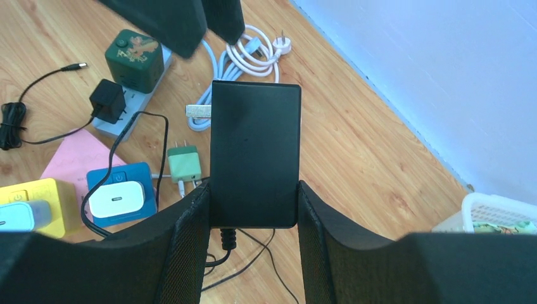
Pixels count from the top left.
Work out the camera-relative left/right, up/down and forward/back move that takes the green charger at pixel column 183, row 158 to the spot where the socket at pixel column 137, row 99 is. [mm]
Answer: 73mm left, 84mm up and 14mm forward
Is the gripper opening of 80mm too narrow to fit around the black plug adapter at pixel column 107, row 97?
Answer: no
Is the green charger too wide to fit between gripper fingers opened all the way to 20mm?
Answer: yes
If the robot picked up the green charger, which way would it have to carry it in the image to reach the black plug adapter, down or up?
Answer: up
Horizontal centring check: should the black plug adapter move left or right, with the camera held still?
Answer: right
